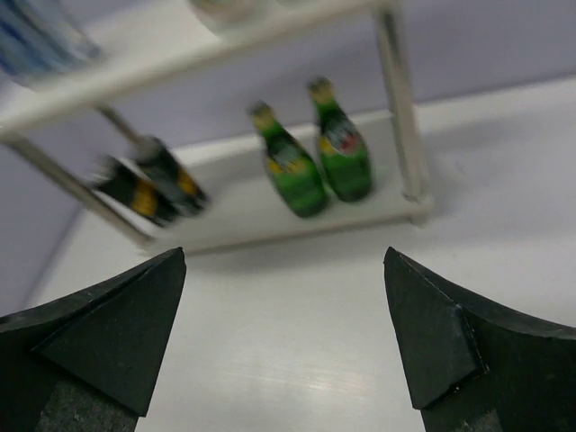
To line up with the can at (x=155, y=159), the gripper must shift left.
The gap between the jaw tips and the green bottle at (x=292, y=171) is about 0.310 meters.
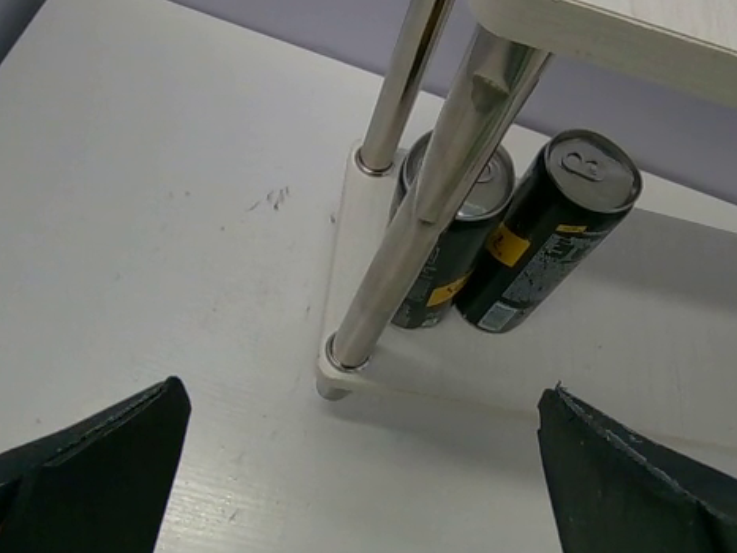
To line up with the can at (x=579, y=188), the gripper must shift right.
